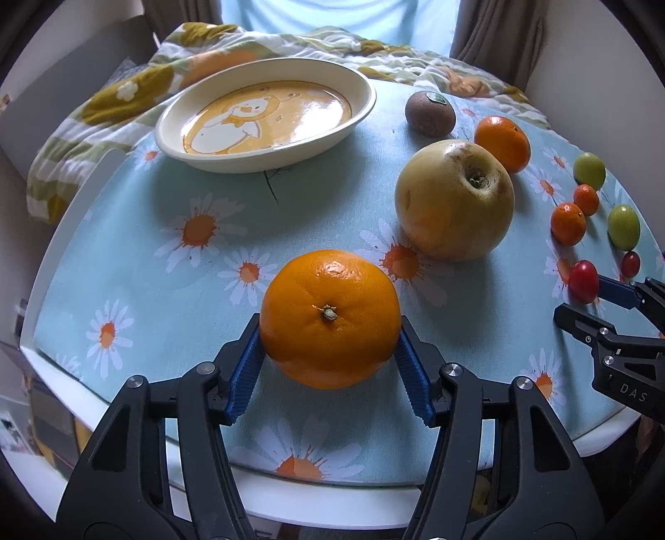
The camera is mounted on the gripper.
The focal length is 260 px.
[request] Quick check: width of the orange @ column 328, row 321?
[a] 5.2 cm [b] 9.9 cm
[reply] a
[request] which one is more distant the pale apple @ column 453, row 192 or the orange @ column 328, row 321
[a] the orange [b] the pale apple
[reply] b
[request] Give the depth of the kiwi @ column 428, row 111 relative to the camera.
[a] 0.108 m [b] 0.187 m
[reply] b
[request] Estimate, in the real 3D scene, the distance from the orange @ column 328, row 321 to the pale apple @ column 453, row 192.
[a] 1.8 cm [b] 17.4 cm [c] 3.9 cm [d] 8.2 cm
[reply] d
